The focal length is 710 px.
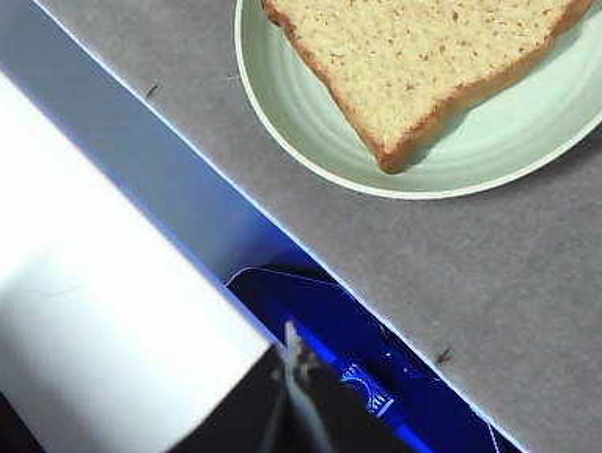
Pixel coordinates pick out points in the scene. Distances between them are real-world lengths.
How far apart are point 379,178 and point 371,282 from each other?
0.164 feet

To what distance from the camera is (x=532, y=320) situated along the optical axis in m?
0.313

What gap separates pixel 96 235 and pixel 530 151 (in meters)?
0.232

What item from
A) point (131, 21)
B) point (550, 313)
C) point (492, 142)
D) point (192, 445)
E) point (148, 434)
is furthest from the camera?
point (131, 21)

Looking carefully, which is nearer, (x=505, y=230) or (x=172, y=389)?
(x=505, y=230)

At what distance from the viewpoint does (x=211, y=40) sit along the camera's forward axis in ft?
1.303

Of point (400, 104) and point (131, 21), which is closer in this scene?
point (400, 104)

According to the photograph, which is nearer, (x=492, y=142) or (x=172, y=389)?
(x=492, y=142)

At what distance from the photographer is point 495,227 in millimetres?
326

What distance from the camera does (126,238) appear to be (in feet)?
1.268

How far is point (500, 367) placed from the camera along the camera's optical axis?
313mm

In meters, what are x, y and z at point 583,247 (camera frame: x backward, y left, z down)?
(-0.312, -0.123, 0.009)

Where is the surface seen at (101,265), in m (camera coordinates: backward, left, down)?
(-0.388, 0.110, 0.021)

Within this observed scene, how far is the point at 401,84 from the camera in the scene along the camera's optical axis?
0.332 metres

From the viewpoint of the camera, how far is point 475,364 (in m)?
0.317

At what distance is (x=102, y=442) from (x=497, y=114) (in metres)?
0.257

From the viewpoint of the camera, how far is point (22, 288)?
0.401 m

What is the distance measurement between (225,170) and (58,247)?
10.7cm

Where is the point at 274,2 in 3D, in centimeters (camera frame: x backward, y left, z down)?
(-36.3, 1.4, -11.5)

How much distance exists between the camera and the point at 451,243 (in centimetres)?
33.2

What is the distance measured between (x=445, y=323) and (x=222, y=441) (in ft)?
0.808

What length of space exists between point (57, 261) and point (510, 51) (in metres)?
0.263

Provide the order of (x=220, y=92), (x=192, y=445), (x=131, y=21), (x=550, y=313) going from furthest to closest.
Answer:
(x=131, y=21) → (x=220, y=92) → (x=550, y=313) → (x=192, y=445)
